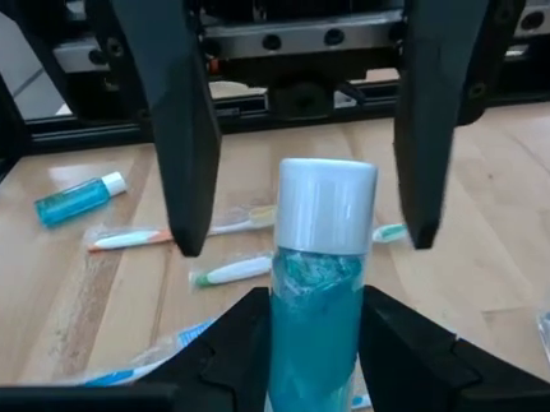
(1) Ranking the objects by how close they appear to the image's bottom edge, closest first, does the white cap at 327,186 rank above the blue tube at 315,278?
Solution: no
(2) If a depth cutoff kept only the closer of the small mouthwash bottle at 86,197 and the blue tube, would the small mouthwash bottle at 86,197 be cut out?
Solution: yes
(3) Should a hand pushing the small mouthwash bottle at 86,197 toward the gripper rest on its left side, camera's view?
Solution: yes
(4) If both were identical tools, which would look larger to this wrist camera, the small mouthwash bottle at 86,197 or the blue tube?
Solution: the blue tube
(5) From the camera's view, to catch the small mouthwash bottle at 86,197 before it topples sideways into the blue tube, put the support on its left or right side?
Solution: right
